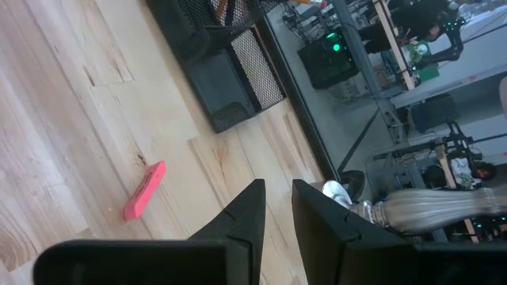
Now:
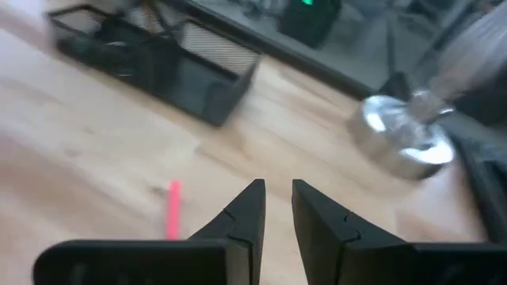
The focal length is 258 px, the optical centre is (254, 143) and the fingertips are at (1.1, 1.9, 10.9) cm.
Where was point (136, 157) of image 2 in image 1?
[141, 117]
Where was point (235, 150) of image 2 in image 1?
[217, 159]
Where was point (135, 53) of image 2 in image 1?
[197, 32]
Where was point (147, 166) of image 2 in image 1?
[145, 131]
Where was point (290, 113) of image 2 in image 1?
[271, 153]
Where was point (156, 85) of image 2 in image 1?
[192, 63]
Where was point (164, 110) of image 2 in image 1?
[184, 89]
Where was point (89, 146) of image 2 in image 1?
[110, 85]
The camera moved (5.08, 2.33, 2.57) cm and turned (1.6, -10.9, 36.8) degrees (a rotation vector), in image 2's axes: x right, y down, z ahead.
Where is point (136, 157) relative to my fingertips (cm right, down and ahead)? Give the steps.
Same point in image 1: (141, 117)
Lens distortion: small
Without the rotation = (141, 117) rotated by (-1.6, 10.9, -36.8) degrees = (201, 179)
Parallax in x = 201 − 136 = 65 px
Pixels from centre = 201 − 254 = -53 px
Depth = (focal length × move right − pixels from centre × move ahead) ÷ parallax = (258 × 5.08 − (-53) × 2.57) ÷ 65 = (1310.64 − (-136.21)) ÷ 65 = 1446.85 ÷ 65 = 22.3 cm
Right of the camera = (x − centre x) × depth ÷ focal length = (136 − 254) × 22.3 ÷ 258 = -10.2 cm
Down from the camera = (y − centre y) × depth ÷ focal length = (157 − 143) × 22.3 ÷ 258 = 1.2 cm
From the fingertips = (right, down, depth) − fingertips = (-10.2, 1.2, 22.3) − (1.1, 1.9, 10.9) = (-11.3, -0.7, 11.4) cm
Is that point where the fingertips would close? no
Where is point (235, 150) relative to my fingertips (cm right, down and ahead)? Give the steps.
Same point in image 1: (217, 159)
Lens distortion: small
Without the rotation = (217, 159) rotated by (-1.6, 10.9, -36.8) degrees = (282, 169)
Parallax in x = 282 − 235 = 47 px
Pixels from centre = 282 − 254 = 28 px
Depth = (focal length × move right − pixels from centre × move ahead) ÷ parallax = (258 × 5.08 − 28 × 2.57) ÷ 47 = (1310.64 − 71.96) ÷ 47 = 1238.68 ÷ 47 = 26.4 cm
Right of the camera = (x − centre x) × depth ÷ focal length = (235 − 254) × 26.4 ÷ 258 = -1.9 cm
Down from the camera = (y − centre y) × depth ÷ focal length = (150 − 143) × 26.4 ÷ 258 = 0.7 cm
From the fingertips = (right, down, depth) − fingertips = (-1.9, 0.7, 26.4) − (1.1, 1.9, 10.9) = (-3.0, -1.2, 15.5) cm
Is that point where the fingertips would close? no
